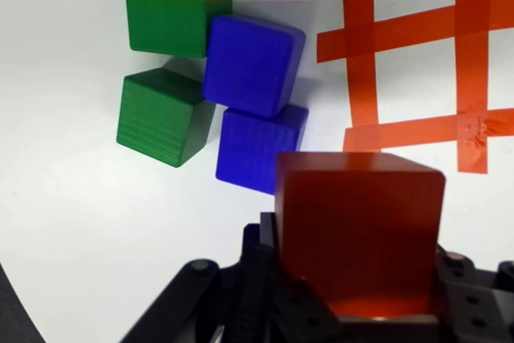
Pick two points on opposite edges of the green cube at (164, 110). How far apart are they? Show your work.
True size ~ 6.3 cm
Edges: (147, 155), (179, 75)
Size in the image = sqrt((179 - 147)**2 + (155 - 75)**2) = 86 px
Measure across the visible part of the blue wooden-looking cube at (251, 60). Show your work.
True size ~ 5.1 cm
Edges: (239, 109), (261, 20)
Size in the image = sqrt((261 - 239)**2 + (109 - 20)**2) = 92 px
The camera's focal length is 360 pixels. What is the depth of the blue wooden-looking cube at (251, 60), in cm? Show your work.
Depth = focal length * true size / size in the image = 360 * 5.1 / 92 = 20.0 cm
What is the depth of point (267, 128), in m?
0.222
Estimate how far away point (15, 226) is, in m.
0.398
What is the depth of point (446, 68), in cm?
22.8
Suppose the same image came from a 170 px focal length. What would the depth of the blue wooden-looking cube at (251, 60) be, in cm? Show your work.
Depth = focal length * true size / size in the image = 170 * 5.1 / 92 = 9.4 cm
